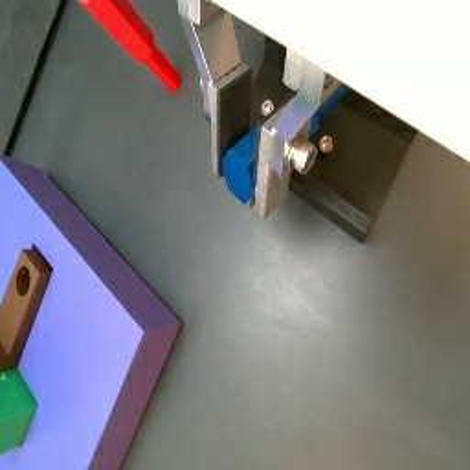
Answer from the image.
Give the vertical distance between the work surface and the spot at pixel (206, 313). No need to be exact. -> 0 millimeters
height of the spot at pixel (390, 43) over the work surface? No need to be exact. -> 154 millimeters
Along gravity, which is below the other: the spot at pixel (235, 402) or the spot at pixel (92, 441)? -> the spot at pixel (235, 402)
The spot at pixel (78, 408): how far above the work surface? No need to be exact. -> 54 millimeters
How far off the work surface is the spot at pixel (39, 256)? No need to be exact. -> 54 millimeters
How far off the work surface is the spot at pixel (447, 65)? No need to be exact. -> 155 millimeters
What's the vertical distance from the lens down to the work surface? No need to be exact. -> 219 millimeters
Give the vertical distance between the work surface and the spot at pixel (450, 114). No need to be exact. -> 150 millimeters
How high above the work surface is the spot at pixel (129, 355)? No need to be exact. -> 53 millimeters
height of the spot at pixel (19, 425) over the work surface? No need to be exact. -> 63 millimeters
